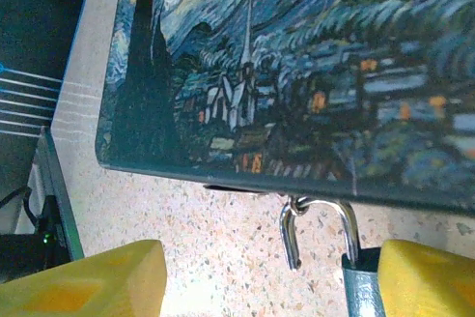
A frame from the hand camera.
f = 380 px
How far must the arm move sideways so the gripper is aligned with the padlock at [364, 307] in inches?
1 in right or so.
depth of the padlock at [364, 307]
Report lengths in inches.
About 4 in from the camera.
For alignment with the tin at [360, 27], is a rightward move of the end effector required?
Yes
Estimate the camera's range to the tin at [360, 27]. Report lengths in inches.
Somewhere near 2 in.
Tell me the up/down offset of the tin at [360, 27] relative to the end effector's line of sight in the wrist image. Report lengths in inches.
Move 2 in up.
